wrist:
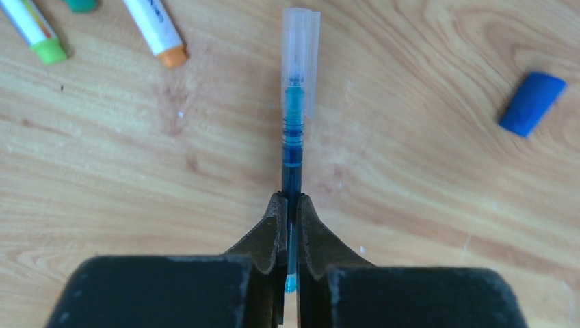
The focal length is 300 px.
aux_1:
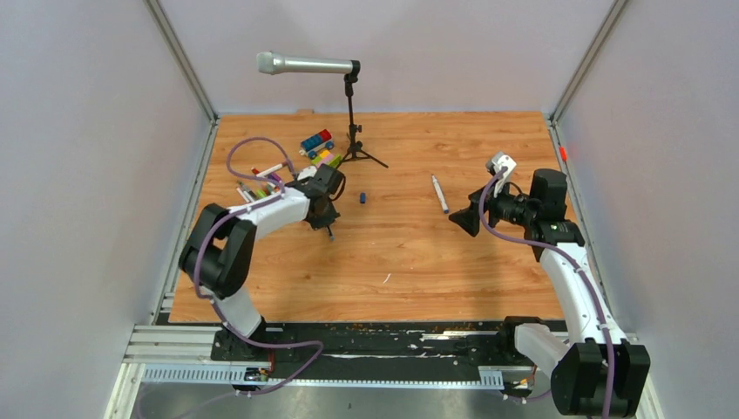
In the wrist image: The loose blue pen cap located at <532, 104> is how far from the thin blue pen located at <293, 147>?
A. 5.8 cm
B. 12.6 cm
B
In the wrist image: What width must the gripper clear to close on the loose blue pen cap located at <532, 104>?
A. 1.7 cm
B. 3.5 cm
A
